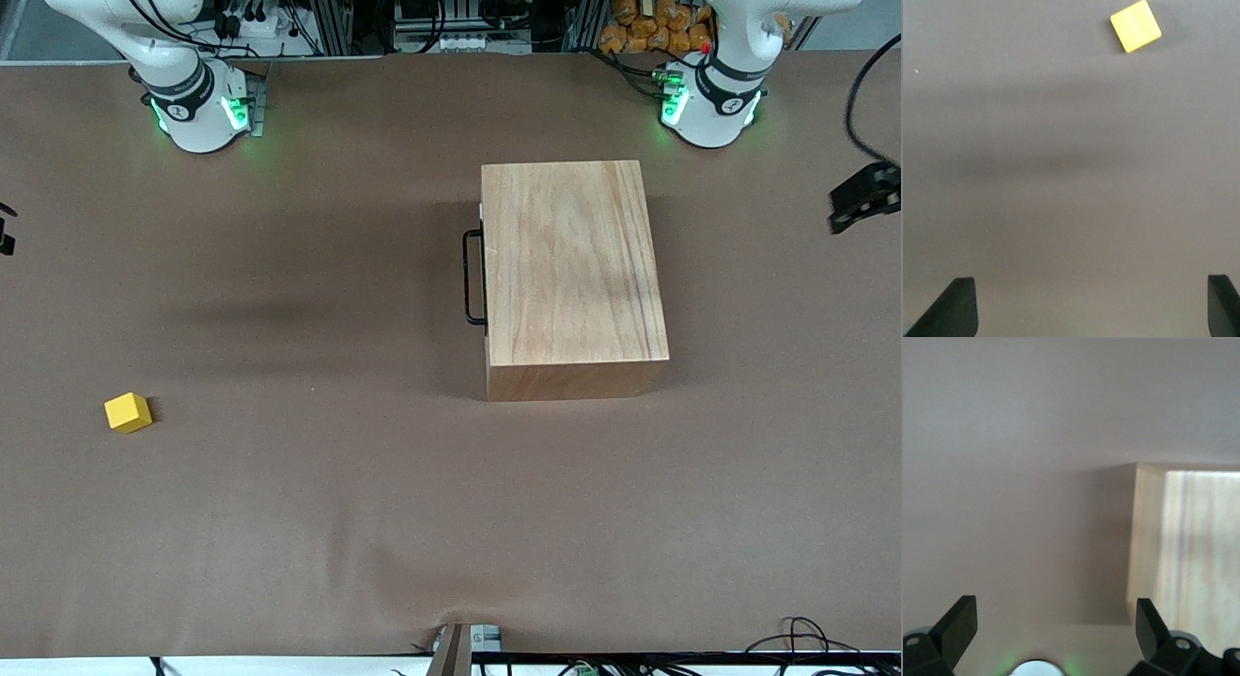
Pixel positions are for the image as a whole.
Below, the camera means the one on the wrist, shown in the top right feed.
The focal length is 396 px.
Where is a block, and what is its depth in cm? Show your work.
Pixel: (1136, 24)
Edge pixels: (1126, 7), (1144, 45)
Size in the image = √((1144 − 1126)² + (45 − 7)²) = 42 px
Actual size ≈ 5.2 cm
Distance from the camera = focal length × actual size / size in the image = 396 × 5.2 / 42 = 49.0 cm
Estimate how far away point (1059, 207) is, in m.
0.612
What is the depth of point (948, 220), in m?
0.626
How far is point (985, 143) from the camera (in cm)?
58.8
